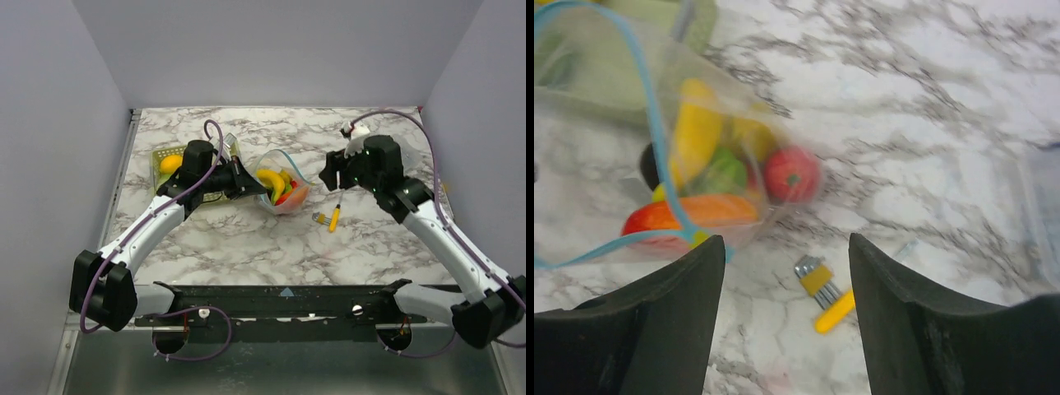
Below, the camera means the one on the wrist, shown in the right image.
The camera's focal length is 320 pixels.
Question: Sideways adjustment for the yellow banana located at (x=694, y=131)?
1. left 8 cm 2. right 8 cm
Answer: 1. left 8 cm

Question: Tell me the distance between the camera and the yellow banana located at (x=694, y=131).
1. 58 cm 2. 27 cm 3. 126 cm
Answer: 2. 27 cm

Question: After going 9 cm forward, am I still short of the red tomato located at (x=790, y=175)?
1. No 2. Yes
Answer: 2. Yes

